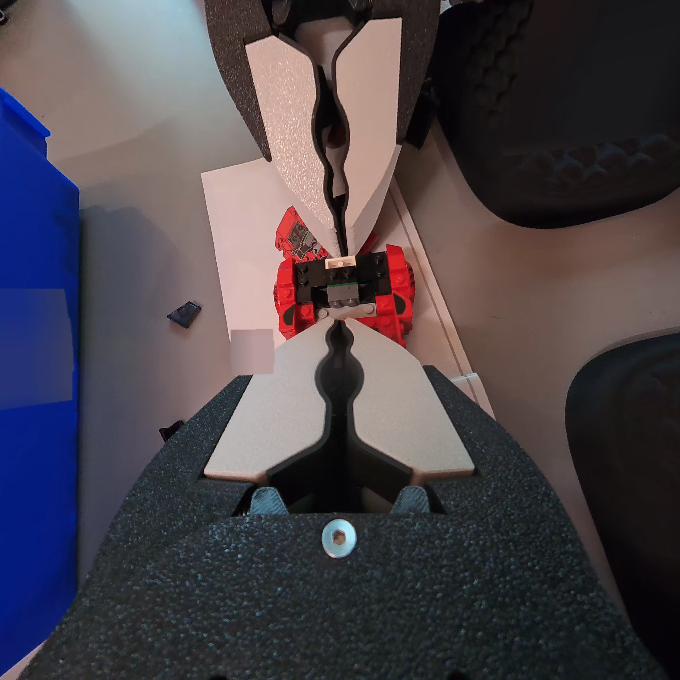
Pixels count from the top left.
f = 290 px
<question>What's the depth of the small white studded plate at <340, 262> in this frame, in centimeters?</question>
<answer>roughly 14.7 centimeters</answer>
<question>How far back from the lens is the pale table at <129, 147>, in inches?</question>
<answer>roughly 8.8 inches</answer>
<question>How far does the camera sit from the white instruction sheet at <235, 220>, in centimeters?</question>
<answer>roughly 19.3 centimeters</answer>
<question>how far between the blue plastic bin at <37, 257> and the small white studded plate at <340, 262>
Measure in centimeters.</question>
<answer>roughly 17.4 centimeters</answer>
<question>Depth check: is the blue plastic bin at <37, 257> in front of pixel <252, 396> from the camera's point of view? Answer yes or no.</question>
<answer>no</answer>
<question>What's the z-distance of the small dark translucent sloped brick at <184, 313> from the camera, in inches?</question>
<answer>roughly 6.9 inches</answer>
